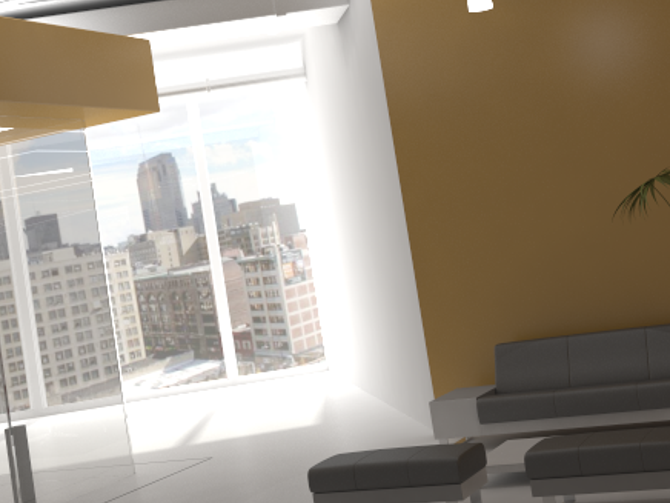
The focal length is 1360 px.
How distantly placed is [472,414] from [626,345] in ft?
4.46

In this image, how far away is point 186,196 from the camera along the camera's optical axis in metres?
20.0

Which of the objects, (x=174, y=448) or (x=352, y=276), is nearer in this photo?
(x=174, y=448)

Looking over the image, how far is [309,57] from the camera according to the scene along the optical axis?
55.7 ft

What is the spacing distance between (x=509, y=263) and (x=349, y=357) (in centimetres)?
603

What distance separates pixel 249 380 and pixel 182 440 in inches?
221

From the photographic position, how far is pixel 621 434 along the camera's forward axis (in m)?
8.22

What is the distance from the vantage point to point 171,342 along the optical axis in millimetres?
19969

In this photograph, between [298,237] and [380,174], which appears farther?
[298,237]

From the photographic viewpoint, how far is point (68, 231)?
39.4 feet

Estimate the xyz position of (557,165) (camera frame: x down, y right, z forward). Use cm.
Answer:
(-74, 188, 1169)

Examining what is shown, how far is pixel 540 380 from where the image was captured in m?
11.3

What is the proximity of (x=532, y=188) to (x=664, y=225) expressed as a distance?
3.72 ft

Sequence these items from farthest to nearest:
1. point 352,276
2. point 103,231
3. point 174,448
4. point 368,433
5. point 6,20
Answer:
1. point 103,231
2. point 352,276
3. point 174,448
4. point 368,433
5. point 6,20

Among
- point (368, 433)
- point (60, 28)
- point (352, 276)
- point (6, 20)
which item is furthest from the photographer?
point (352, 276)

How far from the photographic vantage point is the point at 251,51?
1793 cm

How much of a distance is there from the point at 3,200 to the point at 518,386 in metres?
4.52

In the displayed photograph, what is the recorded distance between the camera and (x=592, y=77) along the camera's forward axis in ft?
37.8

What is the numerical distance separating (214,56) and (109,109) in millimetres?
5883

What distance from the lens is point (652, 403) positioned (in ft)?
34.2

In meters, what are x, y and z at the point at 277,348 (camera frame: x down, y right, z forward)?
(1.42, -0.85, 20.15)

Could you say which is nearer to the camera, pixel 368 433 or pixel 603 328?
pixel 603 328

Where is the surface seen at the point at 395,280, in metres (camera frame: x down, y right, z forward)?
(0.28, 0.58, 13.26)
